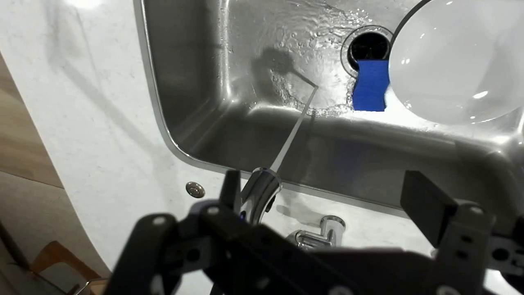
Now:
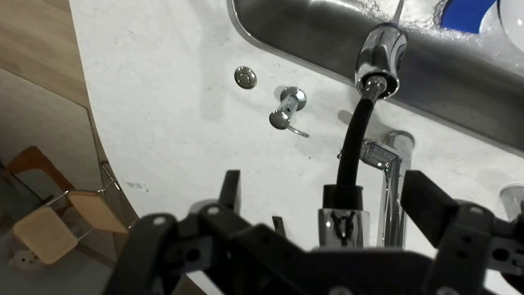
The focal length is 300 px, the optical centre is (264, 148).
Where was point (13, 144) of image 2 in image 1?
[35, 242]
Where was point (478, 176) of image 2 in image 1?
[408, 243]
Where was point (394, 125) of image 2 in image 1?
[323, 212]
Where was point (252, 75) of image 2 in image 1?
[199, 187]
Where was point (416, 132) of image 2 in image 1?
[342, 215]
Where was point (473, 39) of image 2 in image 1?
[383, 115]
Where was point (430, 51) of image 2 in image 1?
[352, 130]
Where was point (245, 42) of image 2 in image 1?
[186, 165]
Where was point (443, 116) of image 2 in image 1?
[361, 198]
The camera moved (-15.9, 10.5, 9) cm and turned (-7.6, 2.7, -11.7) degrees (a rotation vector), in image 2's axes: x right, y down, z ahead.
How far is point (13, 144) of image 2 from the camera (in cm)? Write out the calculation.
Match in image 1: (35, 242)
Lens distortion: small
With the camera's turn undone = (35, 242) rotated by (7.6, -2.7, 11.7) degrees = (7, 153)
Disparity in y = 153 - 144 = 9 px, too small to triangulate
Depth by eye ≈ 356.9 cm
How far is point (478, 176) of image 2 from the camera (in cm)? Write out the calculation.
Match in image 1: (408, 243)
Lens distortion: small
With the camera's turn undone = (408, 243) rotated by (7.6, -2.7, 11.7) degrees = (369, 224)
Disparity in x = 369 - 478 = -109 px
Pixels from centre = 369 - 264 = 105 px
Depth = (focal length × move right - pixels from centre × move ahead) / disparity = (300 × (-15.9) - 105 × 9) / (-109) = (-4770 - 945) / (-109) = -5715 / (-109) = 52.4 cm
